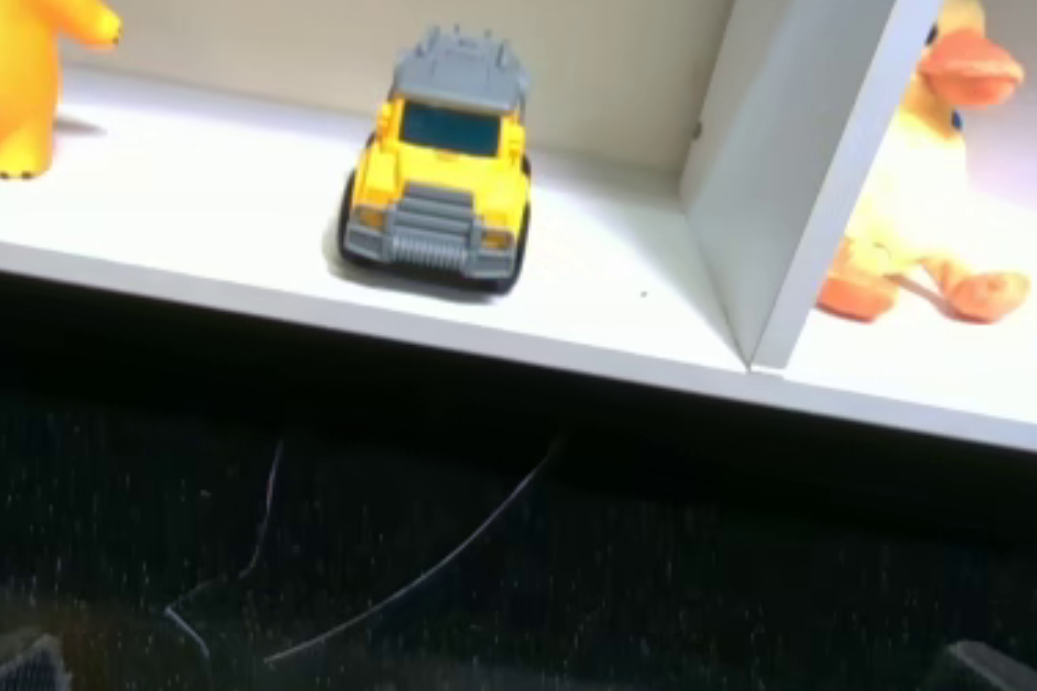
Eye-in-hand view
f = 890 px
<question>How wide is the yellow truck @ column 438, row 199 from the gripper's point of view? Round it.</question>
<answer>Just about 5cm.</answer>
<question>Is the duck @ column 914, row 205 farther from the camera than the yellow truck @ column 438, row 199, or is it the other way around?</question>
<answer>Farther: the duck</answer>
